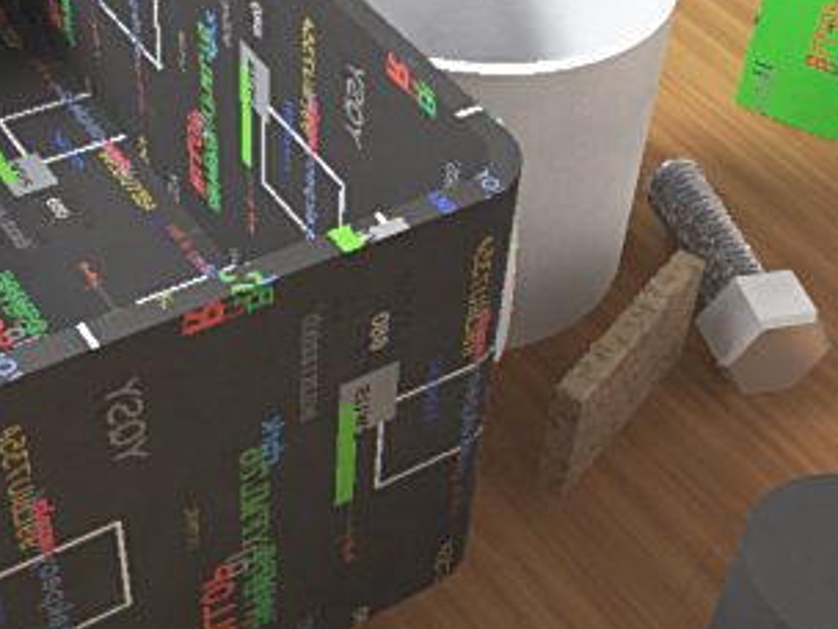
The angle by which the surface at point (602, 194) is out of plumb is 0°.
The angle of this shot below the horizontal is 43°.
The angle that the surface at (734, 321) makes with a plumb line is 30°.
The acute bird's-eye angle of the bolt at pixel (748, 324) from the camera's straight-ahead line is 18°.
